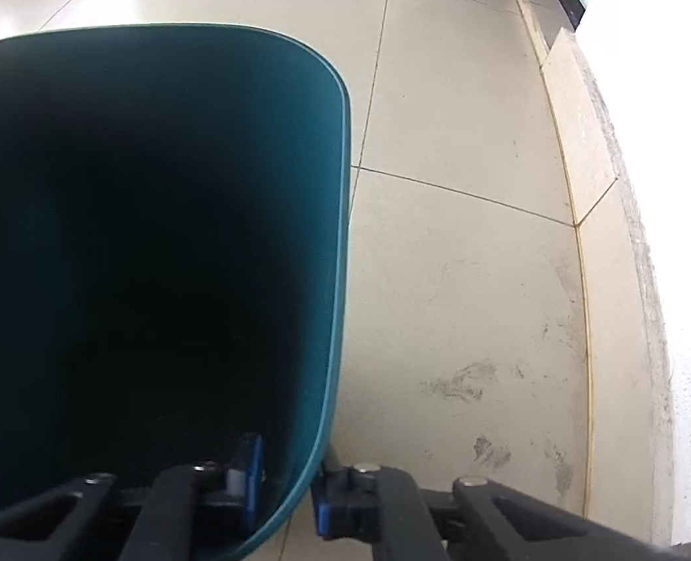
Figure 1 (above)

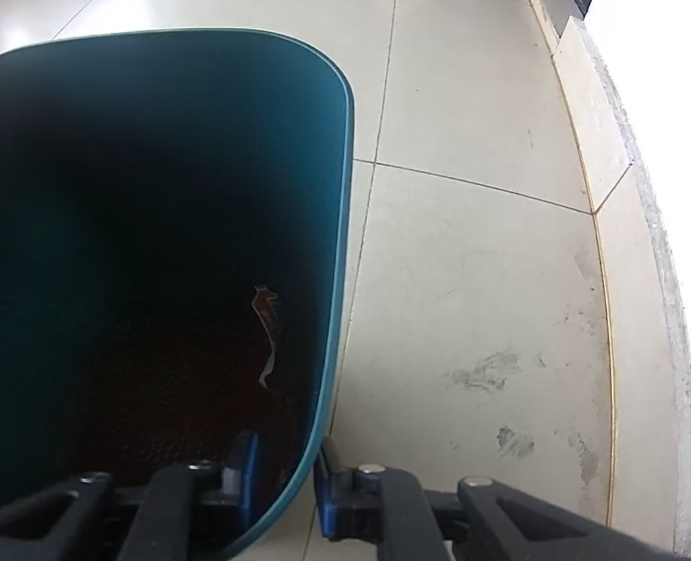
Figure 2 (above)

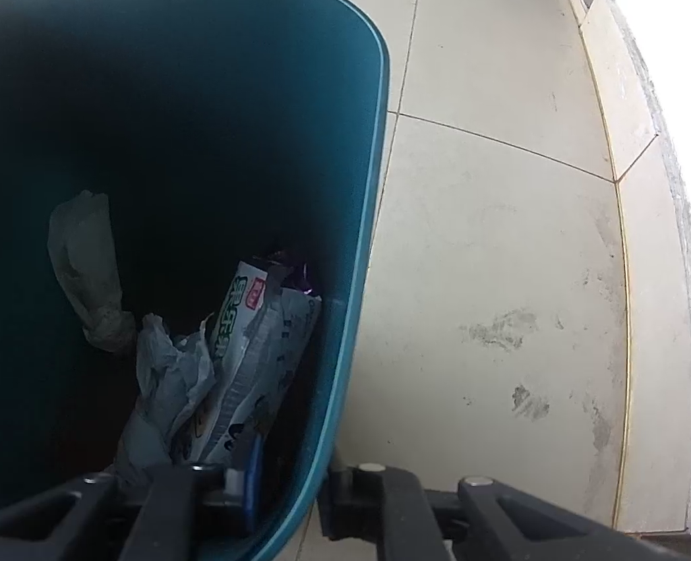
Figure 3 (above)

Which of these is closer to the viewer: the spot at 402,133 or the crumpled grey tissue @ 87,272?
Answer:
The crumpled grey tissue @ 87,272
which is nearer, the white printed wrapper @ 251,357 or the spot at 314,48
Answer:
The spot at 314,48
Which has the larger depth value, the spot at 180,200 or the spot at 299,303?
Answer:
The spot at 299,303
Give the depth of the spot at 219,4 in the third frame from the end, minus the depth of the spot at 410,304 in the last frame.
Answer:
30.8 cm
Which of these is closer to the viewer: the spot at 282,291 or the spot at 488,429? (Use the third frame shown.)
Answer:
The spot at 282,291
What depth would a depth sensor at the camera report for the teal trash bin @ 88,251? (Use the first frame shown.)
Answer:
27.5 cm
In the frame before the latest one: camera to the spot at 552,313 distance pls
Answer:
47.6 cm
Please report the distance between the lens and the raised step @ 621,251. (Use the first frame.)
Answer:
45.4 cm
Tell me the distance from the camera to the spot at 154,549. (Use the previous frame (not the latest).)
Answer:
6.0 cm
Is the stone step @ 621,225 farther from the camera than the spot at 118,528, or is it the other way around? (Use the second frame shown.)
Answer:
The stone step @ 621,225
